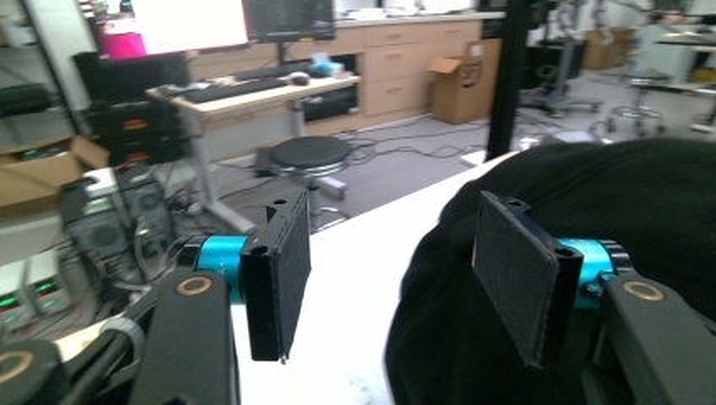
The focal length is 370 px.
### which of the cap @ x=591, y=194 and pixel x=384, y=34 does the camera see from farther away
pixel x=384, y=34

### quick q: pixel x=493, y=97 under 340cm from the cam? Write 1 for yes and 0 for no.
1

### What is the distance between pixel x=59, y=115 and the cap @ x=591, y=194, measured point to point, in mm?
2959mm

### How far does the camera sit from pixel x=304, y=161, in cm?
126.3cm

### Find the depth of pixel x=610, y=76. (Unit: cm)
447.7cm

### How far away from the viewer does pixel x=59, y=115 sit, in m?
2.286m

